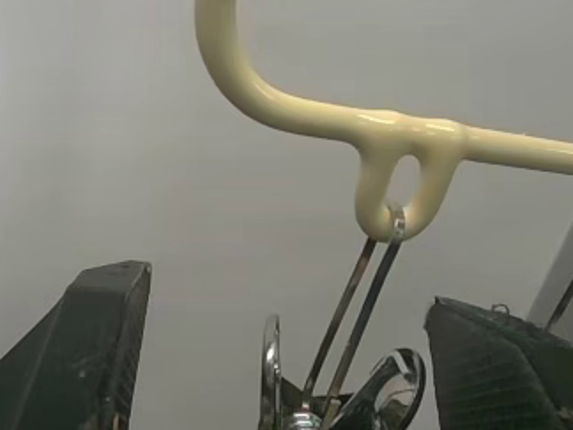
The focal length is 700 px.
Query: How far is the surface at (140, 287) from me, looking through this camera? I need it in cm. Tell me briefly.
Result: I'd estimate 8.8 cm.
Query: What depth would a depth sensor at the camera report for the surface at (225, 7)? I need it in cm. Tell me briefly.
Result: Its depth is about 11.8 cm.
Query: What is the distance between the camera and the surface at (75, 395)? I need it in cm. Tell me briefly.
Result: Approximately 6.6 cm.
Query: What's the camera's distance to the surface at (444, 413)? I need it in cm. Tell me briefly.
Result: Roughly 9.7 cm.
